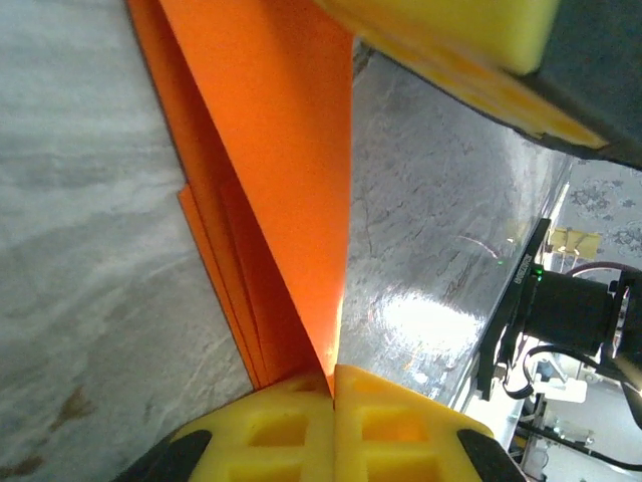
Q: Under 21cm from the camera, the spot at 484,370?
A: No.
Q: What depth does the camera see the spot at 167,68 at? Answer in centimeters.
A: ~5.0cm.
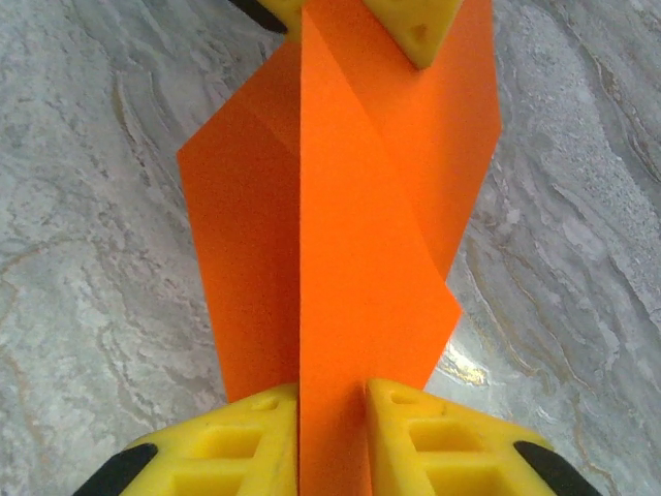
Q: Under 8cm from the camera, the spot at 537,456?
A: Yes.
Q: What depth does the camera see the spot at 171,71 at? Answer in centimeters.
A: ~13.8cm.
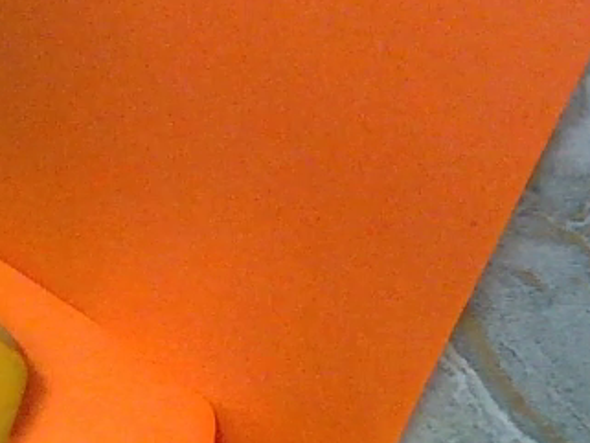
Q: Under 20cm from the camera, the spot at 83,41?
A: Yes.
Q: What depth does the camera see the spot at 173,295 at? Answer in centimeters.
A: ~9.7cm.
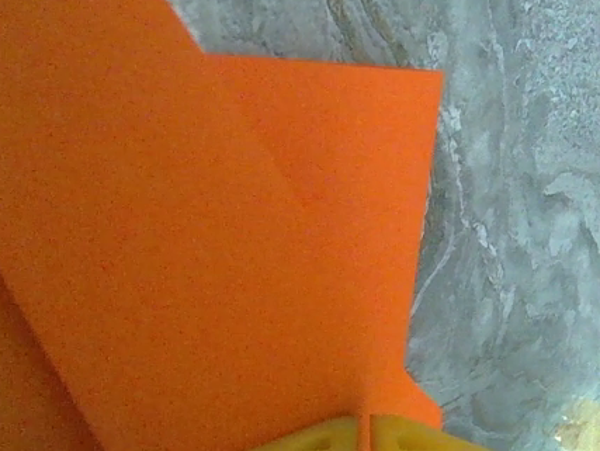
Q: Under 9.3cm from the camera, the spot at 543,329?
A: No.
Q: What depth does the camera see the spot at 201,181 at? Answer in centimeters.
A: ~6.5cm.
